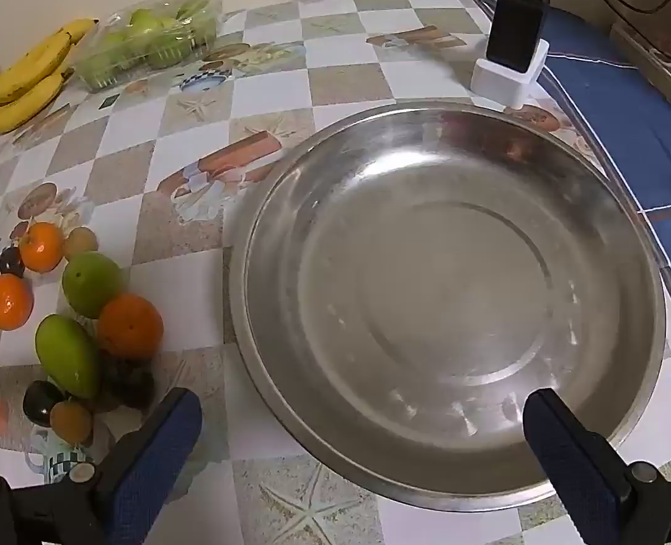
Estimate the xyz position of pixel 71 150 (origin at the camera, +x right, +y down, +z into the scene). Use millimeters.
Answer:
(-263, -121, 297)

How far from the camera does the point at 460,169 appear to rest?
9.46 inches

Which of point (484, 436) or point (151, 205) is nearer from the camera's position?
point (484, 436)

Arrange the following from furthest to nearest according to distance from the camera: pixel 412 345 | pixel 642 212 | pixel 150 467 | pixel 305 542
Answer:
1. pixel 642 212
2. pixel 412 345
3. pixel 305 542
4. pixel 150 467

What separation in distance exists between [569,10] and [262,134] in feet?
1.772

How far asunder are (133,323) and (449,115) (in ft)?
0.753

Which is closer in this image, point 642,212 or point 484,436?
point 484,436

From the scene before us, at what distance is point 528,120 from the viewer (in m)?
0.270

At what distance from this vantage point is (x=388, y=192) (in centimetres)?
23.7

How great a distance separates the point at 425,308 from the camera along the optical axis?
0.656 ft

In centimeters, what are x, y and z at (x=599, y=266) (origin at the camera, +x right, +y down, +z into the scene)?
(16.2, -0.5, 19.4)

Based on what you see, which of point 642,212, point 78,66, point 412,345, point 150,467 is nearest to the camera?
point 150,467

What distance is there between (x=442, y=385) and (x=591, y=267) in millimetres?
122

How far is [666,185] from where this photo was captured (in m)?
0.233

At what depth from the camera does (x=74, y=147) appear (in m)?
0.298

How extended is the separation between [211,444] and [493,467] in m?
0.136

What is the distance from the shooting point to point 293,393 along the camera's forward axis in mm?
159

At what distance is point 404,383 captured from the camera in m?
0.182

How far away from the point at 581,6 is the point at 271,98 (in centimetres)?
52.9

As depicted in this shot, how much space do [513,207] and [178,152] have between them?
0.821 ft

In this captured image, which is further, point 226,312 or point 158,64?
point 158,64

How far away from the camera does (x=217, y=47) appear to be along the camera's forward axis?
1.182ft

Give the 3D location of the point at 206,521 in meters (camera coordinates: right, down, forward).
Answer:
(-0.067, 0.123, 0.152)
